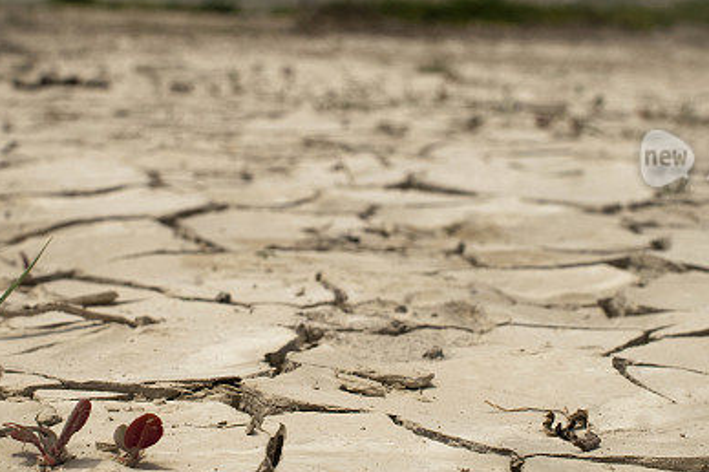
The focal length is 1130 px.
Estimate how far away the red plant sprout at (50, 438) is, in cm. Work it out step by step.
Endpoints: (5, 434), (92, 404)
Physical size: about 3.6 cm
Size in pixels = sqrt((92 - 5)^2 + (434 - 404)^2) = 92 px
Depth = focal length * physical size / size in pixels = 1130 * 3.6 / 92 = 44.2 cm
